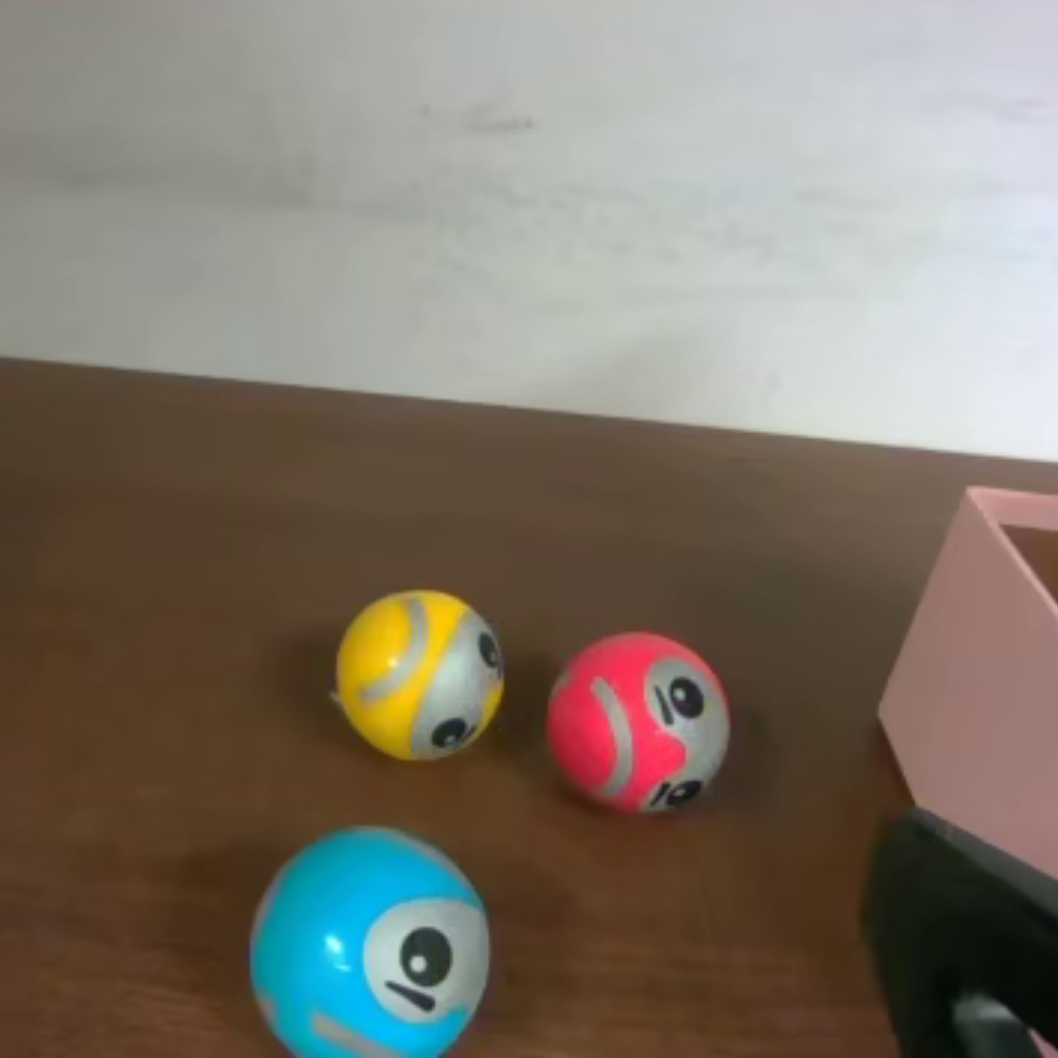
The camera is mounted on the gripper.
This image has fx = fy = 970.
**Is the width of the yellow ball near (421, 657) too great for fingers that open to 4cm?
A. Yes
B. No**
A

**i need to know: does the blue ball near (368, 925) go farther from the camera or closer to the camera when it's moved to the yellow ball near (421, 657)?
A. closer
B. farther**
B

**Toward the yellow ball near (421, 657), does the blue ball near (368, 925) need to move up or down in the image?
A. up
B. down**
A

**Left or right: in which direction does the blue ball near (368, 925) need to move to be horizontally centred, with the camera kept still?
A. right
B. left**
A

